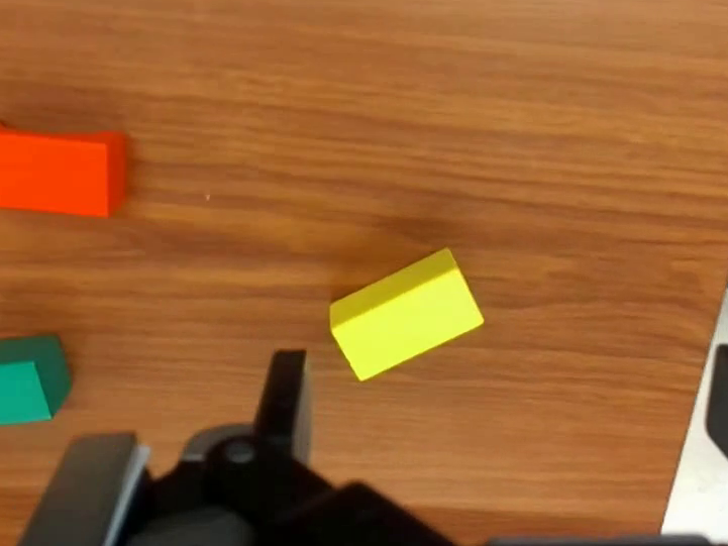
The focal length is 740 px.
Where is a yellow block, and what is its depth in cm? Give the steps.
Location: (412, 310)
Edges: (340, 346), (467, 284)
Size in the image = √((467 - 340)² + (346 - 284)²) = 141 px
Physical size ≈ 5.9 cm
Depth = focal length · physical size / size in the image = 740 · 5.9 / 141 = 31.0 cm
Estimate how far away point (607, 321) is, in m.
0.346
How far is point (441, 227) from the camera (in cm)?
32.6
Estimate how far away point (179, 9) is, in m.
0.288
